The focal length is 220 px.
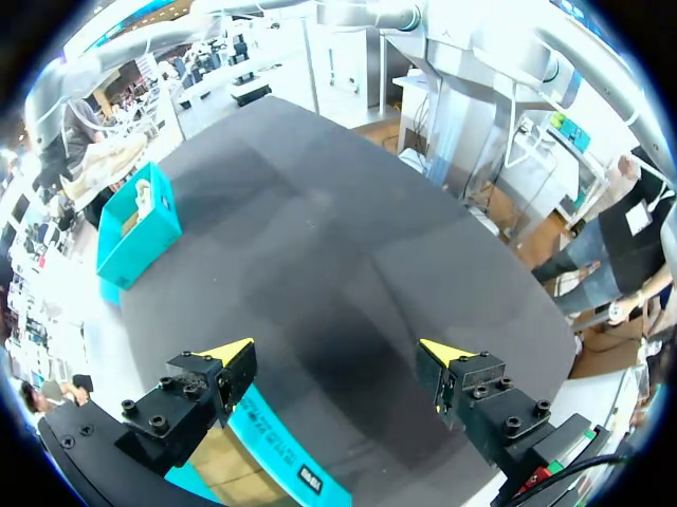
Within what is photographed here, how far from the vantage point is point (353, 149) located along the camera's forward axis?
0.634m

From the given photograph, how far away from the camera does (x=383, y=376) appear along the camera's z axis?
14.16 inches

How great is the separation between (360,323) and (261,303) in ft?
0.667

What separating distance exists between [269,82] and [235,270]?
11.036 ft

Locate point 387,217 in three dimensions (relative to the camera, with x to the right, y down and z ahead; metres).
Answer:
(0.120, -0.097, 0.509)

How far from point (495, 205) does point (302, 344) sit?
71.36 inches

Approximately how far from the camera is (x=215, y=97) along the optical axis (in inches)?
118.52

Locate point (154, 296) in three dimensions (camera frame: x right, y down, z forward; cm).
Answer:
(-50.1, 10.4, 46.2)

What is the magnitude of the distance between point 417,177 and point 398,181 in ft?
0.195

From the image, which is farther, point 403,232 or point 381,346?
point 403,232

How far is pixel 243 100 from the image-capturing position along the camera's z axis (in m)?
2.483

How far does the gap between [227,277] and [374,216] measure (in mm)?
371

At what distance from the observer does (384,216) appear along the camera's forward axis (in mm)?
511

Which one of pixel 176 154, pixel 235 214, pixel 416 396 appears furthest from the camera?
pixel 176 154

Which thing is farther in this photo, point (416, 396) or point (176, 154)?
point (176, 154)

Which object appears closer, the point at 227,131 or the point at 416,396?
the point at 416,396

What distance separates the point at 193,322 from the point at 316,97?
1856mm

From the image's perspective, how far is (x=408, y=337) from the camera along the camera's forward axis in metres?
0.387

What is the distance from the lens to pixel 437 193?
20.99 inches

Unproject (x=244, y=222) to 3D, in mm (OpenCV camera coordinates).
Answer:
(-236, -93, 538)

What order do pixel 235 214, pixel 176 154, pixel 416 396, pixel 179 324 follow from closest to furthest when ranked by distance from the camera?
1. pixel 416 396
2. pixel 179 324
3. pixel 235 214
4. pixel 176 154

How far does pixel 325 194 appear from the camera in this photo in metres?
0.554

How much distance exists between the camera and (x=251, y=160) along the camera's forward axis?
658mm
